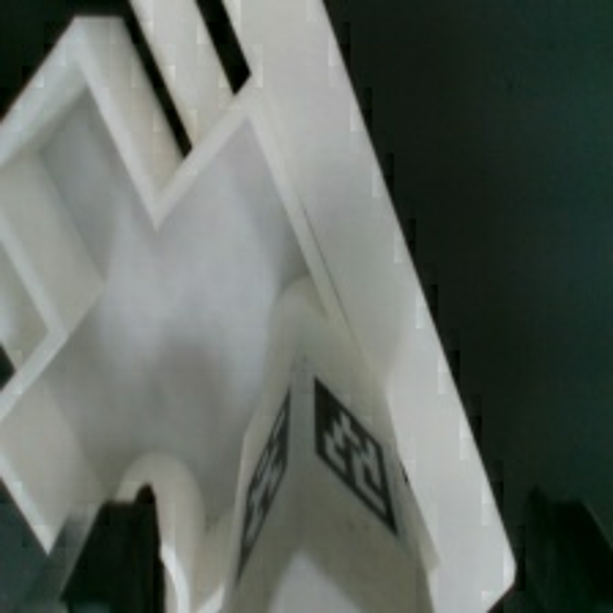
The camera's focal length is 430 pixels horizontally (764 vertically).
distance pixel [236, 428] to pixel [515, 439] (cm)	10.4
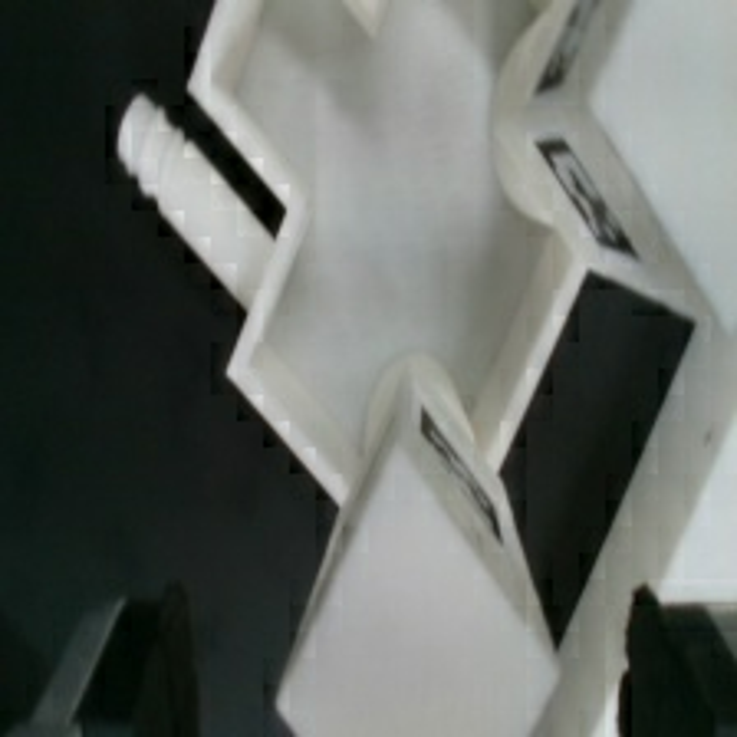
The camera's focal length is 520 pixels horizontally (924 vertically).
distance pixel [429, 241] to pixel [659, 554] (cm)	8.6
